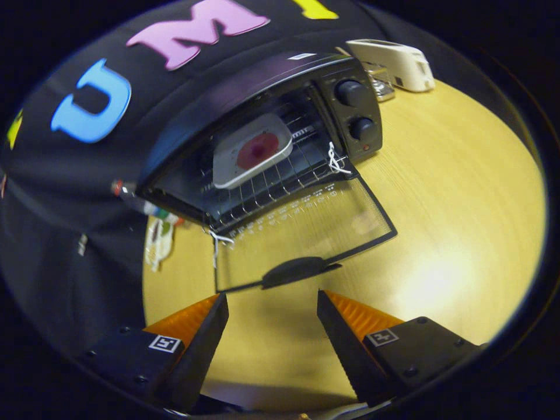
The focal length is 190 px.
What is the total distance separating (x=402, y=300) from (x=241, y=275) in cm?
24.5

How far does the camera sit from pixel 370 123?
0.645ft

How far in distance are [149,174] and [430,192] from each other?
397 millimetres

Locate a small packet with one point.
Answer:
(158, 242)

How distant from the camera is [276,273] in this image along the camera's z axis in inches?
10.25

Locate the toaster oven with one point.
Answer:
(266, 134)

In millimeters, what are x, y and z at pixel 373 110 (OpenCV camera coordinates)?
(122, -147, 186)

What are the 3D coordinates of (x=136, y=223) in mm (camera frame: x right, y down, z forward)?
(-693, 74, 714)

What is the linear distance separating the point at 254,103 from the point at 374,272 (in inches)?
10.48

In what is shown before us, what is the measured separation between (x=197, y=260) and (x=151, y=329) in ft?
0.99

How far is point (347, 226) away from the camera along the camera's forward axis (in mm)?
249

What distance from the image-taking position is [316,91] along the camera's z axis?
0.542ft

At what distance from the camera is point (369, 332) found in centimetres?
7.1

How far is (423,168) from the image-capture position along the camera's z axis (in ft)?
0.74

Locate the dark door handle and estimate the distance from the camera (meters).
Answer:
(295, 271), 0.251 meters

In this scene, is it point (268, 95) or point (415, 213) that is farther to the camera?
point (415, 213)

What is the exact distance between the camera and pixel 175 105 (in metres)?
0.44

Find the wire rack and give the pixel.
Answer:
(277, 181)

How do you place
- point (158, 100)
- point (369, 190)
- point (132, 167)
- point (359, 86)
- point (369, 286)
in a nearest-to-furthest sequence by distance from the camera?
point (359, 86) → point (369, 286) → point (369, 190) → point (158, 100) → point (132, 167)

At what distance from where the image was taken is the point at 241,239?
0.31 metres

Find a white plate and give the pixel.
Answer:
(251, 151)

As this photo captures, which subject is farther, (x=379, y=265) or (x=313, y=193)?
(x=313, y=193)

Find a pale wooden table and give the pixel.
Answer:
[453,192]
